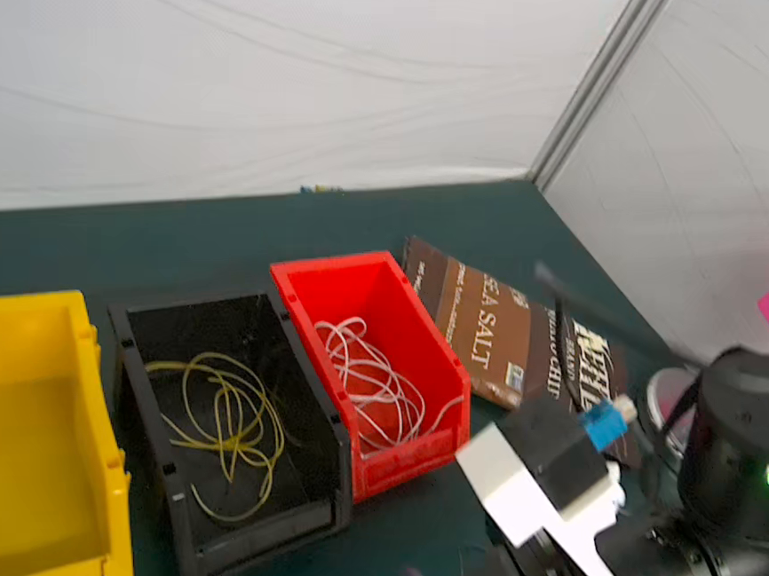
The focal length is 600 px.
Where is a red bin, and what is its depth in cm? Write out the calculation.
Location: (407, 462)
Opposite edges: (345, 257), (423, 473)
Apparent size = √((423 - 345)² + (473 - 257)²) = 230 px
Physical size ≈ 18.3 cm
Depth = focal length · physical size / apparent size = 600 · 18.3 / 230 = 47.7 cm
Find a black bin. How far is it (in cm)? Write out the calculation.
Location: (259, 559)
Opposite edges: (189, 301), (281, 552)
Apparent size = √((281 - 189)² + (552 - 301)²) = 267 px
Physical size ≈ 17.9 cm
Depth = focal length · physical size / apparent size = 600 · 17.9 / 267 = 40.2 cm
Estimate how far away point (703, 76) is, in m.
0.740
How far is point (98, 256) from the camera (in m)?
0.513
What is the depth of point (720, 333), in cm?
77.6
